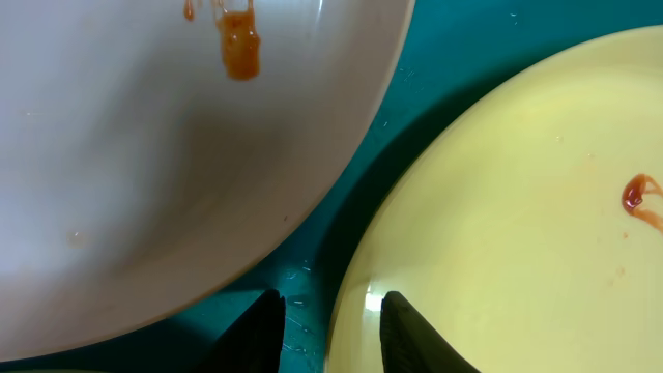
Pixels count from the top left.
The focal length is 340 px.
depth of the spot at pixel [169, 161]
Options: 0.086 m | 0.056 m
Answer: 0.086 m
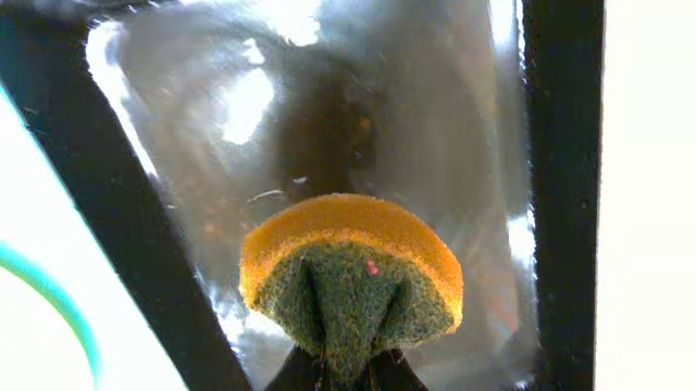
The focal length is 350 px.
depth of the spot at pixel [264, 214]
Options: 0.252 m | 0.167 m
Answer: 0.167 m
